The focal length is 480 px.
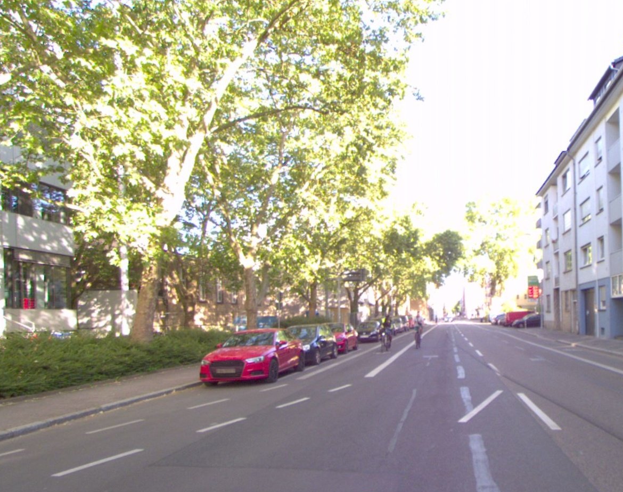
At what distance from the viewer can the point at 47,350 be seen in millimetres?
13679

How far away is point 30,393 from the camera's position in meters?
11.6

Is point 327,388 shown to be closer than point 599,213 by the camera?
Yes

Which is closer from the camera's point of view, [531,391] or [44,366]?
[531,391]

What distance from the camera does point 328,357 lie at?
61.3 ft

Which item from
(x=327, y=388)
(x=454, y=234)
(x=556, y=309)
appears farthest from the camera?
(x=454, y=234)

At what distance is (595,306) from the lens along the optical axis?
85.5 ft

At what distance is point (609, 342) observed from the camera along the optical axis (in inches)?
821

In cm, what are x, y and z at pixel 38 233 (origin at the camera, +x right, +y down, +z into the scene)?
(-1341, -27, 3068)

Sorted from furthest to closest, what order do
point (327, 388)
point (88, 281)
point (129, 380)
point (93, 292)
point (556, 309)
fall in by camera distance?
1. point (93, 292)
2. point (88, 281)
3. point (556, 309)
4. point (129, 380)
5. point (327, 388)

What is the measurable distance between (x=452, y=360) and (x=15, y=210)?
23873 mm

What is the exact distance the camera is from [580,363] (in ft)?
45.3

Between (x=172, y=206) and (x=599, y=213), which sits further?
(x=599, y=213)

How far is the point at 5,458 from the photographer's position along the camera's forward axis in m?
7.62

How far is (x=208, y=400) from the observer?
11565 millimetres

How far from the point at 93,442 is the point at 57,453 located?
0.52 meters

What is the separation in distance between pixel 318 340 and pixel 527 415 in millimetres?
11319

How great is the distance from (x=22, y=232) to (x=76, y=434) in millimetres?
23344

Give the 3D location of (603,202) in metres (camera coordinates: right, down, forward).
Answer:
(16.25, -2.65, 24.36)

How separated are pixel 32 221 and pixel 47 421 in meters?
23.0

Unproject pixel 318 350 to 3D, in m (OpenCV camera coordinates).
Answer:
(0.44, 3.76, 17.69)

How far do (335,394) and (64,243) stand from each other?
84.0 ft

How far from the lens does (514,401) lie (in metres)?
8.28
